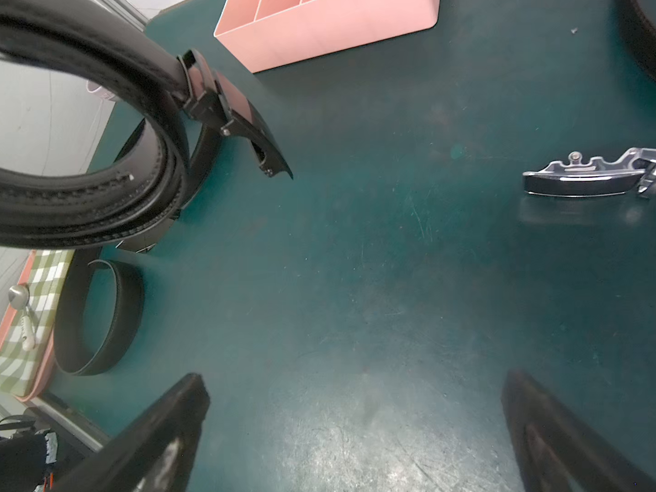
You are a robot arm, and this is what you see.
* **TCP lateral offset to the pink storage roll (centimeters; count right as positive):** -4
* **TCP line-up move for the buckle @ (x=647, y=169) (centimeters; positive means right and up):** (19, 3)
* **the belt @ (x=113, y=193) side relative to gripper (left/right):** left
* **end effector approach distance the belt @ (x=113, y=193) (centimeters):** 10
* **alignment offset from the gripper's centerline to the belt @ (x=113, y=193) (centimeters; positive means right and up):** (-13, 2)
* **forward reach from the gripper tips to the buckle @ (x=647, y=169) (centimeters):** 13
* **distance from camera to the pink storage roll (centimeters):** 36
